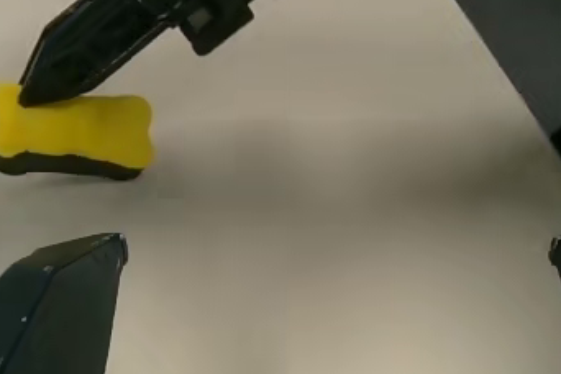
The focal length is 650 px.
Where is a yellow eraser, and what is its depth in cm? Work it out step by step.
Position in the image: (97, 136)
Opposite edges: (69, 172), (73, 98)
Apparent span = sqrt((73 - 69)**2 + (172 - 98)**2) = 74 px
Real span ~ 3.2 cm
Distance from the camera = focal length * real span / apparent span = 650 * 3.2 / 74 = 28.1 cm
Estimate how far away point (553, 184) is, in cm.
27.7
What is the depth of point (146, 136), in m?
0.287
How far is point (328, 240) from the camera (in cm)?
25.8
